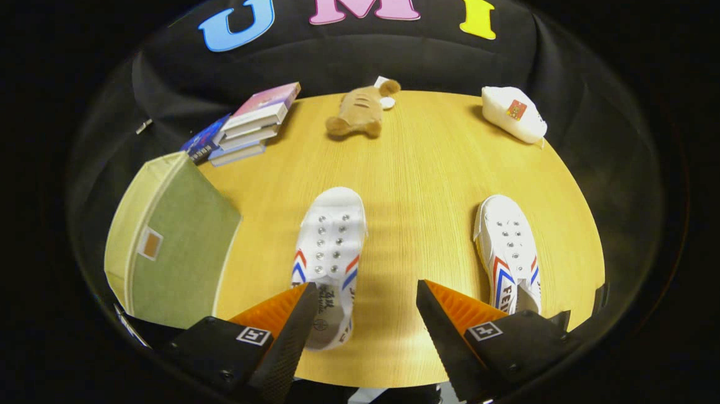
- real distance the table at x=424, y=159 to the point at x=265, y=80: 67 centimetres
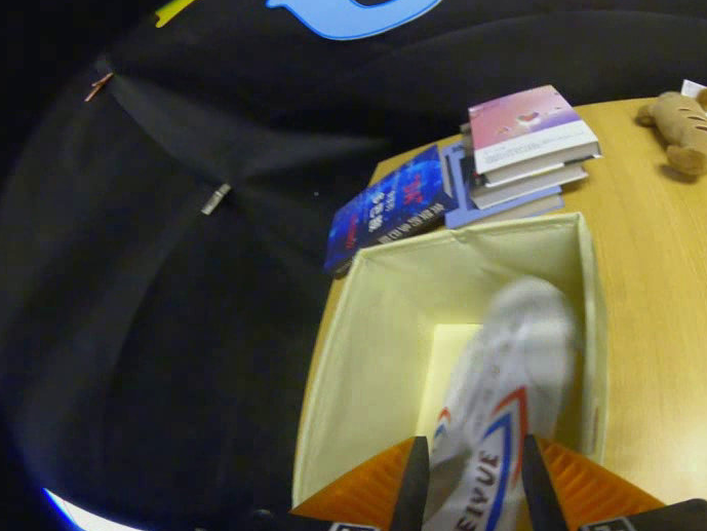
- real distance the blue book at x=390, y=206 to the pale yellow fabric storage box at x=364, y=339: 32 centimetres
